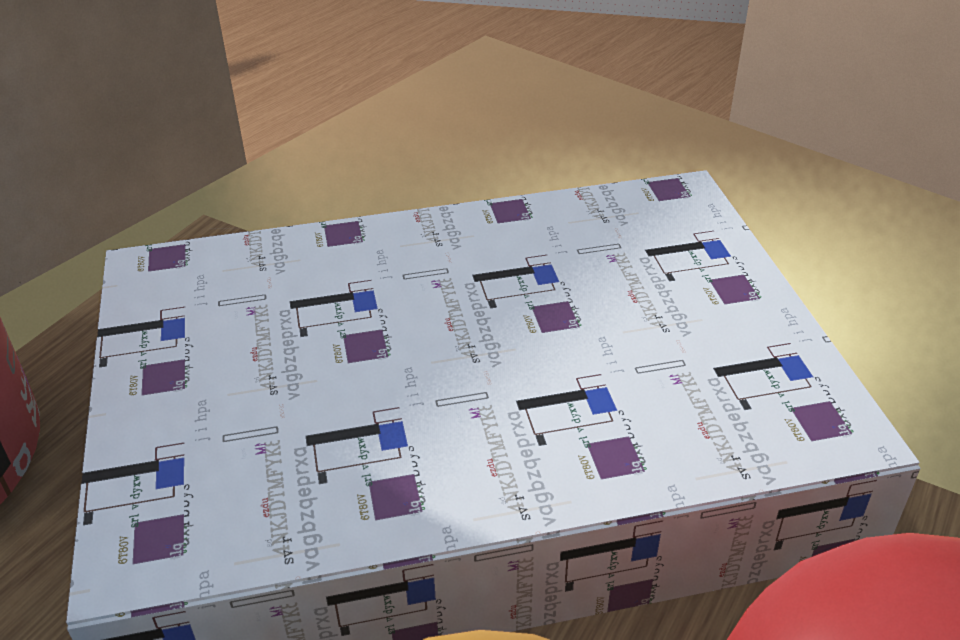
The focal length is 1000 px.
Next, the distance between the surface at (443, 593) and the book at (464, 422).
A) 4.2 cm
B) 19.6 cm
C) 9.1 cm
A)
Next, the distance between the surface at (28, 502) and the surface at (553, 51).
A) 24.7 cm
B) 111.7 cm
C) 52.5 cm
D) 237.4 cm
D)
Next, the distance between the surface at (392, 200) and the surface at (1, 420).
A) 10.1 cm
B) 28.3 cm
C) 16.9 cm
C)
Next, the distance between the surface at (292, 366) and the surface at (526, 166).
A) 9.3 cm
B) 17.1 cm
C) 5.1 cm
D) 2.8 cm
B)
Please tell me the depth of the book at (464, 422) as seen from the camera.
A) 50.2 cm
B) 24.6 cm
C) 5.9 cm
D) 12.0 cm
B)
